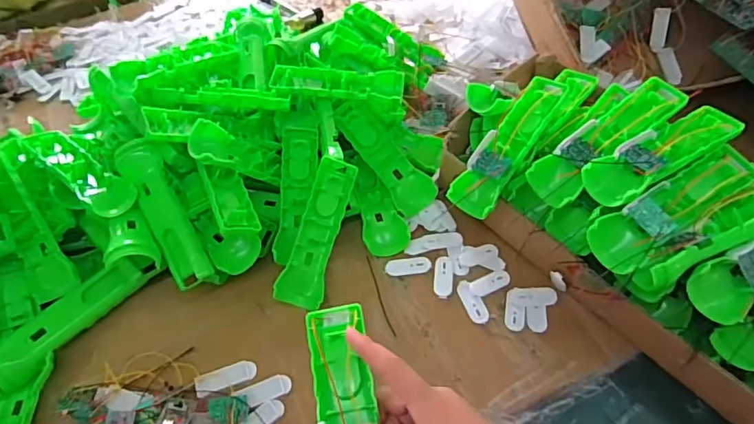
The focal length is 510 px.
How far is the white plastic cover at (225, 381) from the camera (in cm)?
50.5
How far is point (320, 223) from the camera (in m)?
0.541
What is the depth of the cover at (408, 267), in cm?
56.9
